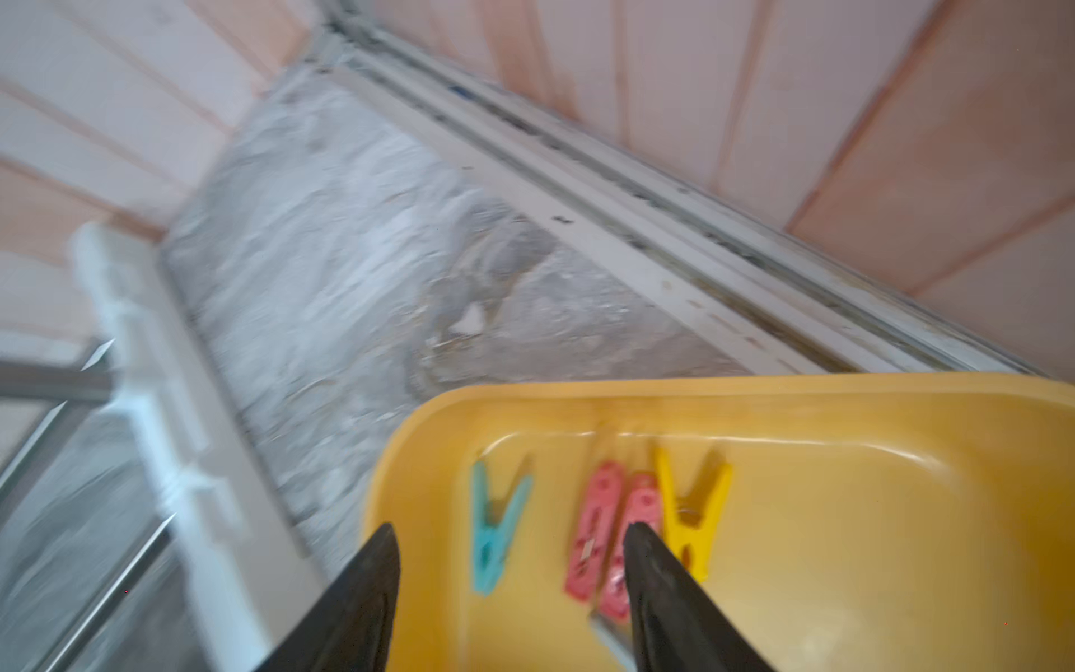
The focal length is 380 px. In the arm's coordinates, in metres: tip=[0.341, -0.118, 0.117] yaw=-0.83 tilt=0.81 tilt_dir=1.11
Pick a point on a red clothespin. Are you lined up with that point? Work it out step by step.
Red clothespin: pixel (606, 481)
Where the gripper would land, going straight down: (585, 501)
Error right in the image ≈ 0.010 m
Error up in the image ≈ 0.008 m
Image right, in the arm's axes = (cos(yaw), sin(yaw)) = (cos(-0.83), sin(-0.83)) = (0.675, -0.738)
Image up, in the arm's axes = (-sin(yaw), cos(yaw)) = (0.738, 0.675)
Move = error right * image right + error up * image up = 0.010 * (0.675, -0.738) + 0.008 * (0.738, 0.675) = (0.013, -0.002) m
Target = tip + move = (0.341, -0.118) + (0.013, -0.002) = (0.354, -0.120) m
Distance to move = sqrt(0.013^2 + (-0.002)^2) = 0.013 m
Lined up (within 0.02 m)? 0.013 < 0.02, so yes
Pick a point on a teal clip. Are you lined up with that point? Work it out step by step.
Teal clip: pixel (490, 535)
Where the gripper would land, going straight down: (585, 501)
Error right in the image ≈ -0.049 m
Error up in the image ≈ -0.018 m
Image right, in the arm's axes = (cos(yaw), sin(yaw)) = (cos(-0.83), sin(-0.83)) = (0.675, -0.738)
Image up, in the arm's axes = (-sin(yaw), cos(yaw)) = (0.738, 0.675)
Move = error right * image right + error up * image up = -0.049 * (0.675, -0.738) + (-0.018) * (0.738, 0.675) = (-0.046, 0.024) m
Target = tip + move = (0.341, -0.118) + (-0.046, 0.024) = (0.295, -0.094) m
Distance to move = sqrt((-0.046)^2 + 0.024^2) = 0.052 m
Lined up (within 0.02 m)? 0.052 >= 0.02, so no
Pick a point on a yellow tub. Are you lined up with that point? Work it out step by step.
Yellow tub: pixel (893, 549)
Where the gripper would land, going straight down: (585, 501)
Error right in the image ≈ 0.117 m
Error up in the image ≈ -0.012 m
Image right, in the arm's axes = (cos(yaw), sin(yaw)) = (cos(-0.83), sin(-0.83)) = (0.675, -0.738)
Image up, in the arm's axes = (-sin(yaw), cos(yaw)) = (0.738, 0.675)
Move = error right * image right + error up * image up = 0.117 * (0.675, -0.738) + (-0.012) * (0.738, 0.675) = (0.070, -0.094) m
Target = tip + move = (0.341, -0.118) + (0.070, -0.094) = (0.411, -0.212) m
Distance to move = sqrt(0.070^2 + (-0.094)^2) = 0.117 m
Lined up (within 0.02 m)? 0.117 >= 0.02, so no
